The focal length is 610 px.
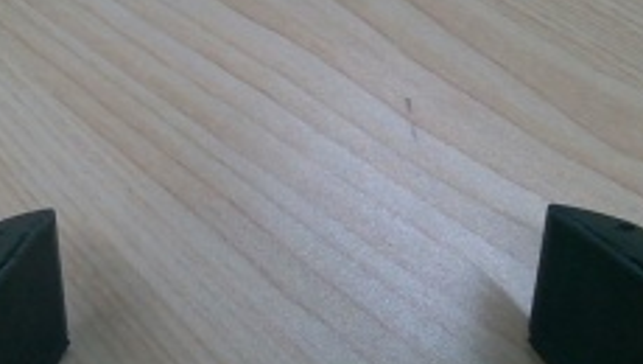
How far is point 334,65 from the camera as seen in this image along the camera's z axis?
133 mm

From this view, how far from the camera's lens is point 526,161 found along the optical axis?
0.126 metres

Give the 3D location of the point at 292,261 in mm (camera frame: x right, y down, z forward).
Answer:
(-5, 14, 109)

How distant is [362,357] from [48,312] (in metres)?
0.051

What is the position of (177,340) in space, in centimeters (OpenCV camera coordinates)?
(-2.4, 2.7, 10.0)

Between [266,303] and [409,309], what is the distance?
0.025 metres

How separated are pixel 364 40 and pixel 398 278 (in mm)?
56

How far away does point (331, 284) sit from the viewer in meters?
0.108

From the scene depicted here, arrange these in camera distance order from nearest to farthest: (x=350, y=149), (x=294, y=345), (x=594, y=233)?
(x=594, y=233), (x=294, y=345), (x=350, y=149)

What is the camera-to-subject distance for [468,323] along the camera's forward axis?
10.7 centimetres

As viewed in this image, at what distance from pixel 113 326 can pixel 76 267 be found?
1.3cm

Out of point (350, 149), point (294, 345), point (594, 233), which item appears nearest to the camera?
point (594, 233)

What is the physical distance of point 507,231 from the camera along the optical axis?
0.385 feet

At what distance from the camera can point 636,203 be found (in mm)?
124

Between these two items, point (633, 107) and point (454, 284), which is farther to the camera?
point (633, 107)

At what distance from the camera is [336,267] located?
4.32 inches

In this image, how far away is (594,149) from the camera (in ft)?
0.423

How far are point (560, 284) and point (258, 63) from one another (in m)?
0.076

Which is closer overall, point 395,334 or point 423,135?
point 395,334

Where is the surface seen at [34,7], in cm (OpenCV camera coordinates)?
(-6.6, -4.0, 13.3)

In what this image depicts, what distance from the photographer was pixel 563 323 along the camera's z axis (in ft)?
0.278

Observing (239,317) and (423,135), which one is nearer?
(239,317)

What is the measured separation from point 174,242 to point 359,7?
0.071 metres
